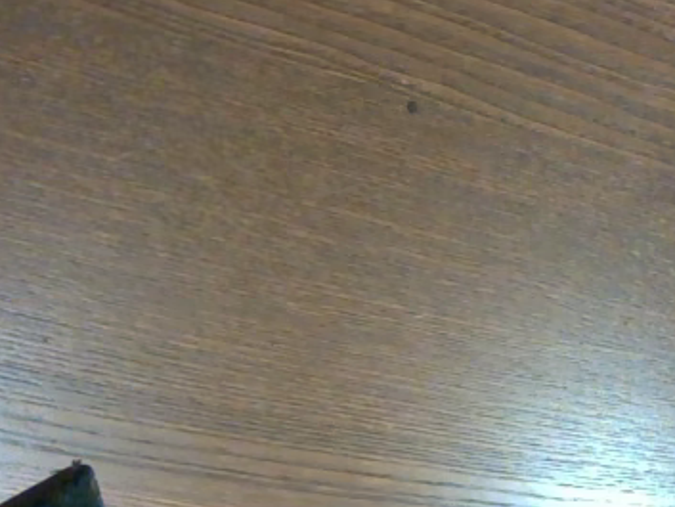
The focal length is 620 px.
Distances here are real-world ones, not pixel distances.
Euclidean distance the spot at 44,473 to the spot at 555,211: 8.6 inches
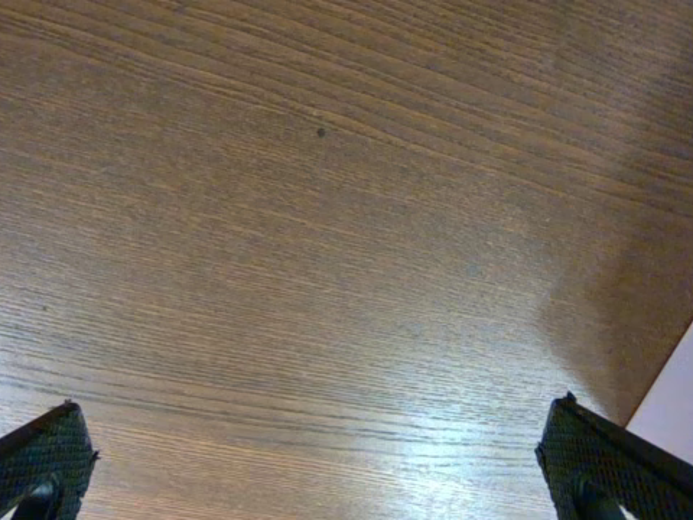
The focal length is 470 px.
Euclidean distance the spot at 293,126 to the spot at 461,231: 3.7 inches
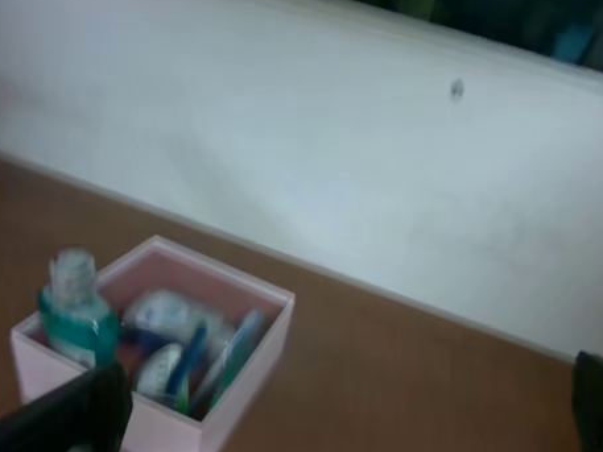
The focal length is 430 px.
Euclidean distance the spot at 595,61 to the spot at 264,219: 20.1 inches
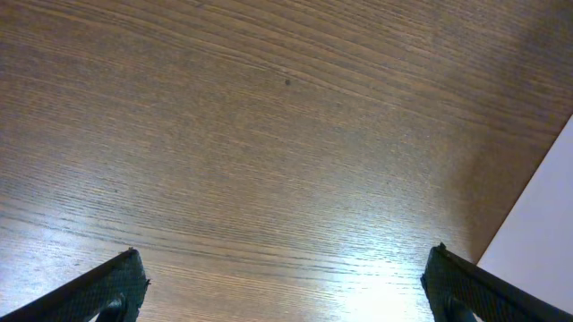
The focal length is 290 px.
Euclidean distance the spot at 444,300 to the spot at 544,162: 8.9 inches
